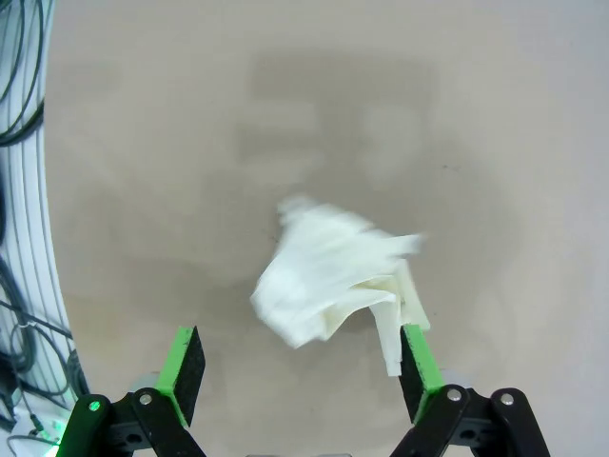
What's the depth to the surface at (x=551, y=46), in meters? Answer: approx. 0.117 m
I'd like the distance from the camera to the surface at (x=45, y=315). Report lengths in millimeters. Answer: approx. 355 mm
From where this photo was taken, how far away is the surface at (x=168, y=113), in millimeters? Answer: approx. 141 mm
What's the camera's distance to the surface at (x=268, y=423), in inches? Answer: approx. 7.4 in
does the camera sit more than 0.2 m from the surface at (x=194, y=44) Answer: no
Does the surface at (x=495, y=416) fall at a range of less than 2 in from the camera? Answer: no
